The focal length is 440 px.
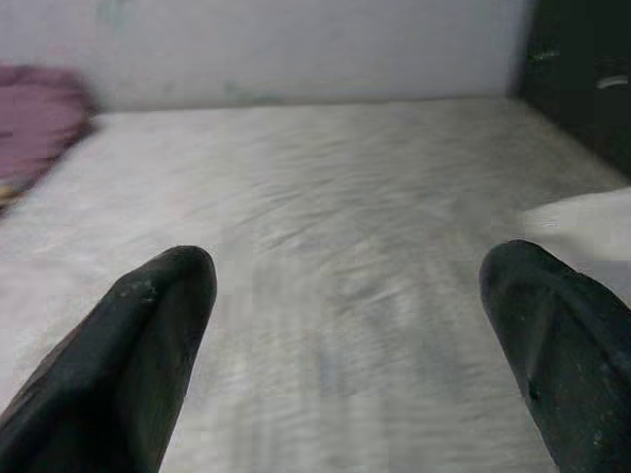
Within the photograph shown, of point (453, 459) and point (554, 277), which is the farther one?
point (453, 459)

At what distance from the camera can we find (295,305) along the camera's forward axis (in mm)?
620

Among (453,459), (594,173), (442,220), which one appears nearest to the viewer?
(453,459)

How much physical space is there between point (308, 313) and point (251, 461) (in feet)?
0.705

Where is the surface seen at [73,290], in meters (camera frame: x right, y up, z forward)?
(-0.370, -0.083, 0.669)

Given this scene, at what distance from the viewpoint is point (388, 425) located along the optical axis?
1.527 feet

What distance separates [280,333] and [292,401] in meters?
0.105

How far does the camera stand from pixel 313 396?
497 millimetres

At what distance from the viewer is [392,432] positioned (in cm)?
45.8

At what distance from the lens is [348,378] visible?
51.6 centimetres

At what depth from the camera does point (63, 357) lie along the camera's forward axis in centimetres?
6.2

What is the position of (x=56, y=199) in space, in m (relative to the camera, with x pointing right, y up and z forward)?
(-0.534, 0.077, 0.904)

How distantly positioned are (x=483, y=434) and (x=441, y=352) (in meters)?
0.111

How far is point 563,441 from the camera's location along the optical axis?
72 mm

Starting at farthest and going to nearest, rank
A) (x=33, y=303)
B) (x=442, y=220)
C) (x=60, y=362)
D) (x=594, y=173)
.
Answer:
(x=594, y=173) > (x=442, y=220) > (x=33, y=303) > (x=60, y=362)

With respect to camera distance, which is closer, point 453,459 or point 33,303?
point 453,459

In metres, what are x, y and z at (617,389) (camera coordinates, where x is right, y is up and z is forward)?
(0.043, -0.022, 0.060)

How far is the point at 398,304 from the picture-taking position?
24.28 inches

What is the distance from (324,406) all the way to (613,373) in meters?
0.462

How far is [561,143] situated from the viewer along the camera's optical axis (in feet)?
3.373

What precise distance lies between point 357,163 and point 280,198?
0.214m

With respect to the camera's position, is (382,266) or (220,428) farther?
(382,266)

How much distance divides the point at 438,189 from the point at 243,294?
0.462 metres
